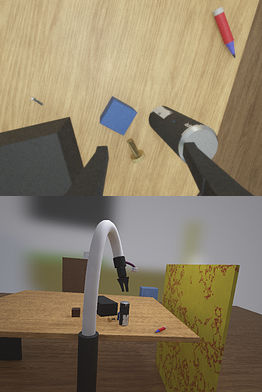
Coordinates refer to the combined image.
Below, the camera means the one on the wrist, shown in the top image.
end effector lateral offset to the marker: 16.9 centimetres to the right
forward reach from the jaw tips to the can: 5.8 centimetres
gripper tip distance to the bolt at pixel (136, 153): 18.2 centimetres
